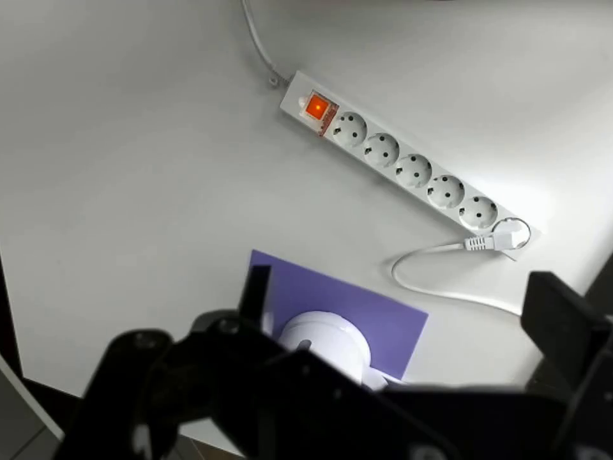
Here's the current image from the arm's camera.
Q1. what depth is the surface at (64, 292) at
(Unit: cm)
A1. around 82.0cm

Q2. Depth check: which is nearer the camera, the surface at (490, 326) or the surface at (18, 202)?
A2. the surface at (490, 326)

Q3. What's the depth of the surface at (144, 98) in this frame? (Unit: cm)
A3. around 62.6cm

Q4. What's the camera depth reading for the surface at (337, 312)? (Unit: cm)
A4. around 66.5cm

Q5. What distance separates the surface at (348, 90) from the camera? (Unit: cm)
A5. around 54.4cm

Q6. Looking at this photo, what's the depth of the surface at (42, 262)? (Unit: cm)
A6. around 80.7cm

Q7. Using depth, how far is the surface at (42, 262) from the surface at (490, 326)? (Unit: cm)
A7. around 72.2cm

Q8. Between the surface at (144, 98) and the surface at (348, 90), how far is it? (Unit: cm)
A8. around 27.6cm

